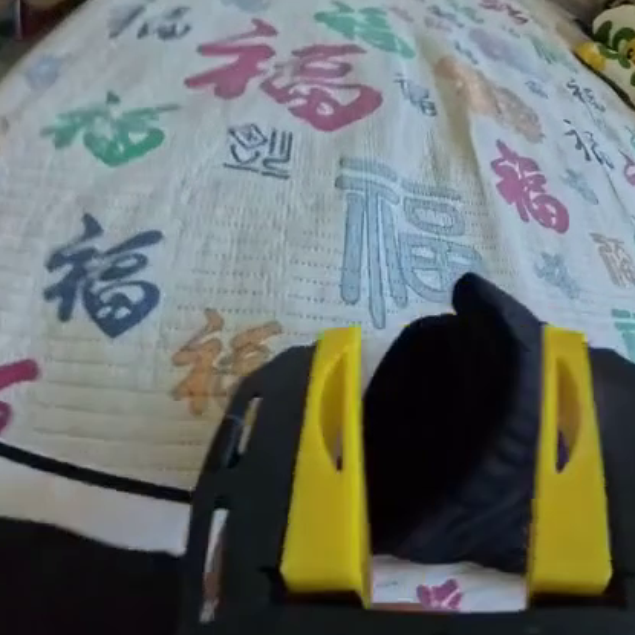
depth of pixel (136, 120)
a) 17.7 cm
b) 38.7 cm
b
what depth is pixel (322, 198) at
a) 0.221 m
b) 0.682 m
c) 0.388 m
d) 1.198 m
c
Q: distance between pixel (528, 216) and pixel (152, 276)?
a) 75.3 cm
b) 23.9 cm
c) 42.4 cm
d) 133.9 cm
c
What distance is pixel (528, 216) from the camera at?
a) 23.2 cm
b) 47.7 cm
b
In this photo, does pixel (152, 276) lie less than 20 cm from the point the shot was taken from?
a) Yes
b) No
b
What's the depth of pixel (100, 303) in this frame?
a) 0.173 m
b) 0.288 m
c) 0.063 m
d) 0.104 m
b
